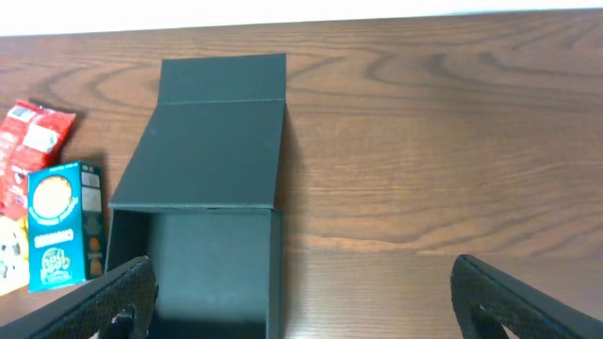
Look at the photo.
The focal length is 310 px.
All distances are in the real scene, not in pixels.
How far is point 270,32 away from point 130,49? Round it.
Just about 9in.
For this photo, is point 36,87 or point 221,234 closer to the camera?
Point 221,234, it seems.
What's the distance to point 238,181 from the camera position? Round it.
It's roughly 15in from the lens.
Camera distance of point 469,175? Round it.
It's 16in away.
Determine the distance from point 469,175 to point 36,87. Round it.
Looks like 27in.
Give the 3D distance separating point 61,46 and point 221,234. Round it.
Close to 17in.
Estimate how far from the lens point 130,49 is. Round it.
I'd say 20in.
